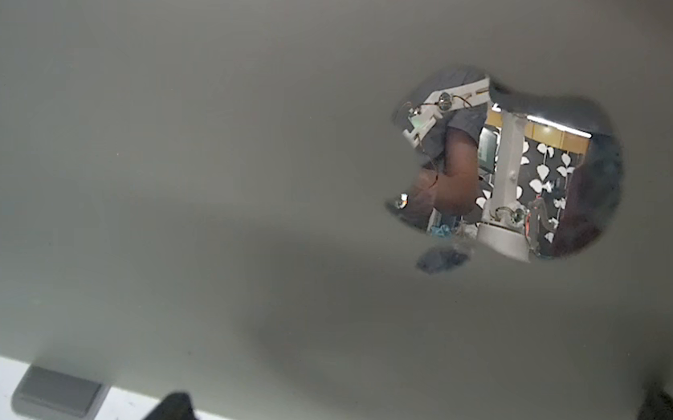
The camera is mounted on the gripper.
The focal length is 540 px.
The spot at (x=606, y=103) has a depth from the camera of 6.7cm.
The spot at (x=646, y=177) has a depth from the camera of 7.2cm.
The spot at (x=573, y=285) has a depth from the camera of 9.0cm.
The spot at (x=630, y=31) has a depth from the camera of 5.9cm.
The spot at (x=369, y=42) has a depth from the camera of 7.0cm.
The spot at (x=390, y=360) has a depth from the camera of 12.0cm.
